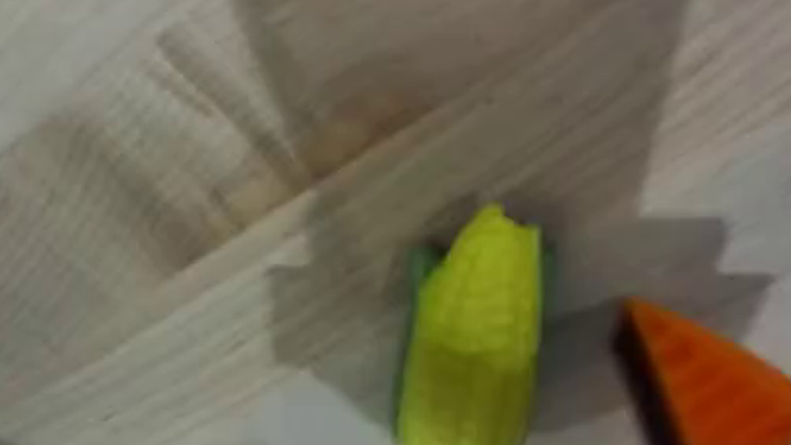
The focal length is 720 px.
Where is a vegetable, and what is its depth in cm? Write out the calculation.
Pixel: (473, 351)
Edges: (409, 340), (536, 362)
Apparent span = √((536 − 409)² + (362 − 340)²) = 129 px
Physical span ≈ 3.0 cm
Distance from the camera = focal length × physical span ÷ apparent span = 720 × 3.0 ÷ 129 = 16.7 cm
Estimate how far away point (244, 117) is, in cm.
16.5
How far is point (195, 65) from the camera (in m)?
0.159
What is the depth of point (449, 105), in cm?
16.5
